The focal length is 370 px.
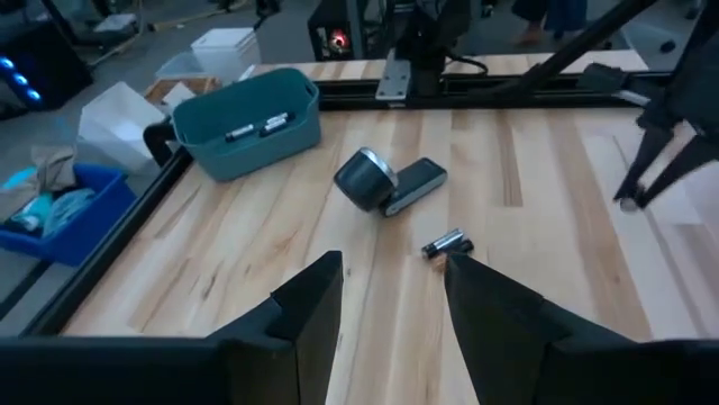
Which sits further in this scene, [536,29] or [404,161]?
[536,29]

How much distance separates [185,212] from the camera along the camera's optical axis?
1.652 ft

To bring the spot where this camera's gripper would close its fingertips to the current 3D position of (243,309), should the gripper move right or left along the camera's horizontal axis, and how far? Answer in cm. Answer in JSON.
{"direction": "left", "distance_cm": 13.7}

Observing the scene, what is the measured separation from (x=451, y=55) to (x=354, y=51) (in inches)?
58.82

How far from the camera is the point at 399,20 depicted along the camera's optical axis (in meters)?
0.537

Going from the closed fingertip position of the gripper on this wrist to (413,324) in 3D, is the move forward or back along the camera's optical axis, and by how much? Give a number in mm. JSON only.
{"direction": "forward", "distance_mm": 240}

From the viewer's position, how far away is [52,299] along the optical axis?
401mm

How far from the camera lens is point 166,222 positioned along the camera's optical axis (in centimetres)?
49.3

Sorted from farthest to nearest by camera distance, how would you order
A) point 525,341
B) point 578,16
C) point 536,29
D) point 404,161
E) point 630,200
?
point 536,29 → point 578,16 → point 404,161 → point 630,200 → point 525,341

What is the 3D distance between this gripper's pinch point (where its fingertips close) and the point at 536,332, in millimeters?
53

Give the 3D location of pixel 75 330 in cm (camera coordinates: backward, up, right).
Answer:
(-38.9, -13.4, -31.1)

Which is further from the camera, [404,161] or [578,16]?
[578,16]

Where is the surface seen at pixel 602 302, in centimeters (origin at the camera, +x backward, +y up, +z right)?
(-34.0, -9.1, 22.6)

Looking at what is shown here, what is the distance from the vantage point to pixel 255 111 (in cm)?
61.6

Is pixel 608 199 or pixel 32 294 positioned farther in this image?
pixel 32 294

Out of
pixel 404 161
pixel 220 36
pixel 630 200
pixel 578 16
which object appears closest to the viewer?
pixel 630 200

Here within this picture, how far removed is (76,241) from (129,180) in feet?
1.566

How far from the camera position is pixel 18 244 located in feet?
5.205

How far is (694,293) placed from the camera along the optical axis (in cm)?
33.5

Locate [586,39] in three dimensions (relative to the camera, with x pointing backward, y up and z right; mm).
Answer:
(-514, 237, 319)

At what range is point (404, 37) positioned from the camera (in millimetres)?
541

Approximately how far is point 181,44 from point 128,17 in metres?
0.855

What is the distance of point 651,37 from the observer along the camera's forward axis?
222.8 centimetres

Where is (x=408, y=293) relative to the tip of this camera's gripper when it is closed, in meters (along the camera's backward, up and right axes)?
(-0.264, -0.070, 0.036)

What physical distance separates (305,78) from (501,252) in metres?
0.394

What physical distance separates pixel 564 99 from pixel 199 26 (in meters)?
3.833

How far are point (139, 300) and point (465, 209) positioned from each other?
392 mm
